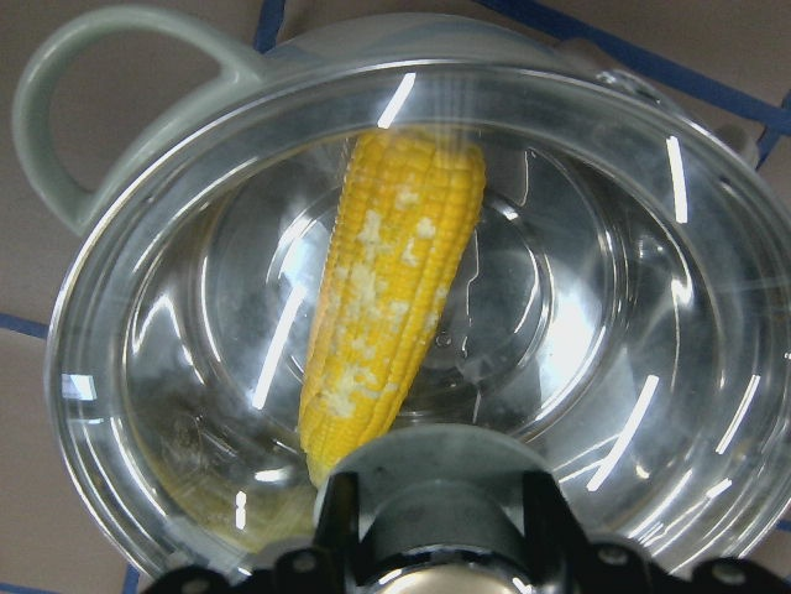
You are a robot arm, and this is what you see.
1. Sideways adjustment for the corn at (413, 186) in cm?
Left 0.7 cm.
2. How far in front of the end effector tip, along its axis, is the corn at (413, 186) in cm?
Roughly 3.8 cm.
